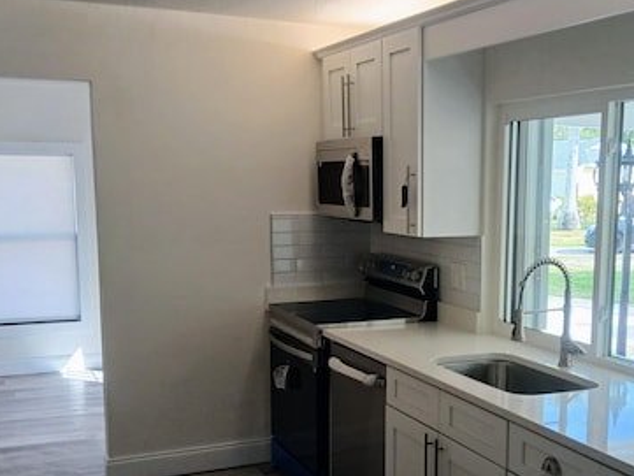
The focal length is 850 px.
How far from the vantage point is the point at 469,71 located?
3783mm

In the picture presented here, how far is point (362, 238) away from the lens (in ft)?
16.1

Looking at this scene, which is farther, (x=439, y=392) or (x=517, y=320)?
(x=517, y=320)

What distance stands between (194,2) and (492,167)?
1.65 meters

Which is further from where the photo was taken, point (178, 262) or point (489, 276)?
point (178, 262)

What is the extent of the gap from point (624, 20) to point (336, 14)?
1824 millimetres

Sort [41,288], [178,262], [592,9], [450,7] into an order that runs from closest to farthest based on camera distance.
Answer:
[592,9] → [450,7] → [178,262] → [41,288]

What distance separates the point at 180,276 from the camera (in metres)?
4.56

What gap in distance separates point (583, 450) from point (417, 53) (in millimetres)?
2099

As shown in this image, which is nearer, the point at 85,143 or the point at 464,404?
the point at 464,404

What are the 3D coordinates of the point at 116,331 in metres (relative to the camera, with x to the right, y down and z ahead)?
(-1.02, 0.48, 4.47)

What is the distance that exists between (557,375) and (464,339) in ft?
2.34

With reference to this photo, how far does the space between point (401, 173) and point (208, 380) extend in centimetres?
162

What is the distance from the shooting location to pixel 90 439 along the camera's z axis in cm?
530

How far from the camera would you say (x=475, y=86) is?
150 inches

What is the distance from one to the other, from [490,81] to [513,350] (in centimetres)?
120

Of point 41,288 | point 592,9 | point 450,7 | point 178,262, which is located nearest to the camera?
point 592,9

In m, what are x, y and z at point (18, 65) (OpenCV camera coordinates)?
(-1.39, -0.80, 4.25)

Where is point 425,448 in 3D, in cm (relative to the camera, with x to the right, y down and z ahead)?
(40, 77, 303)

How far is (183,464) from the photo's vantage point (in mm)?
4595

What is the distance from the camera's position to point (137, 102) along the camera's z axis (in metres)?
4.45

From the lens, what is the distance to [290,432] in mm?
4325

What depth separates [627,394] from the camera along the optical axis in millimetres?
2672
